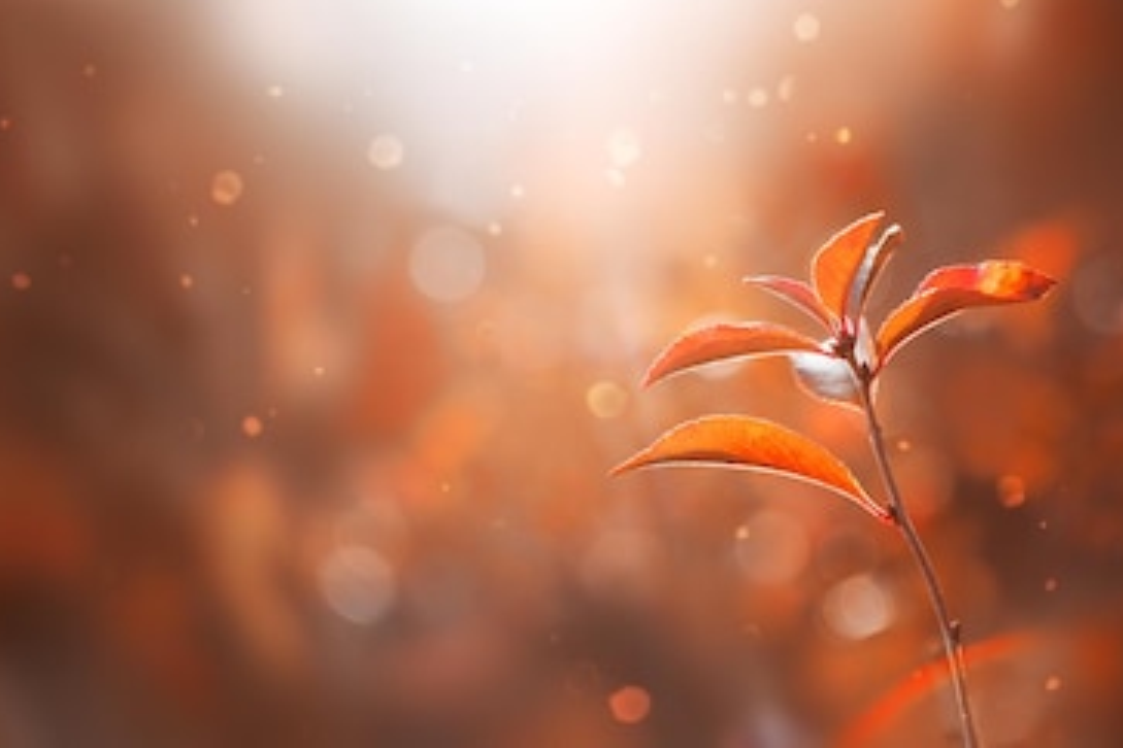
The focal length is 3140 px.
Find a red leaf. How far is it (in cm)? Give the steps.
Location: (753, 455)
Opposite edges: (614, 468), (886, 511)
Size in pixels = sqrt((886 - 614)^2 + (511 - 468)^2) = 275 px
Actual size: about 4.1 cm
Distance from the camera = focal length * actual size / size in pixels = 3140 * 4.1 / 275 = 46.8 cm
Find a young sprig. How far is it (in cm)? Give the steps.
Location: (824, 353)
Opposite edges: (614, 471), (1013, 261)
Size in pixels = sqrt((1013 - 614)^2 + (471 - 261)^2) = 451 px
Actual size: about 6.8 cm
Distance from the camera = focal length * actual size / size in pixels = 3140 * 6.8 / 451 = 47.3 cm
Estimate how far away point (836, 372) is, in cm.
47.8
